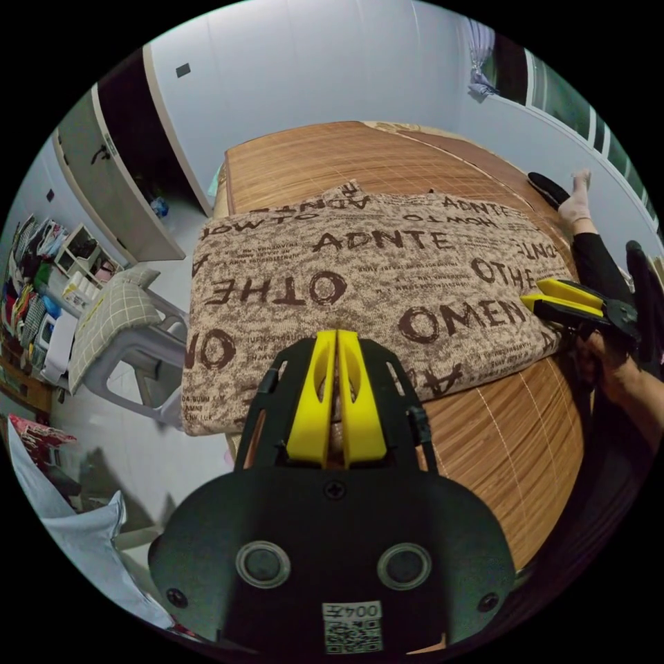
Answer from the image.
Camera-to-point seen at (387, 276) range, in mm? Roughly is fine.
Depth: 219 mm.
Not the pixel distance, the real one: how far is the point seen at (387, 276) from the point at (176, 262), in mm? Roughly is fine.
It comes to 1876 mm.
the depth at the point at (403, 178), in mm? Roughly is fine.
The depth is 377 mm.
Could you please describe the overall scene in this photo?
This is a fisheye view of a room with pale walls and an open doorway, with a wooden-slatted mat on a raised surface. A piece of fabric covered in printed lettering is laid out on the mat, and a person's hand and a second gripper are visible on the right. On the left are a plastic chair with a cushion or cloth over it and a cluttered area of clothes and household items.
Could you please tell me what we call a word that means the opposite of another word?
An antonym
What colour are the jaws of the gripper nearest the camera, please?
Bright yellow
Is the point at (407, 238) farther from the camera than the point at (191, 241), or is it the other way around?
the point at (191, 241)
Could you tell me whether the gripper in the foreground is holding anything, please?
The gripper's jaws look closed, and nothing can clearly be seen held between them.
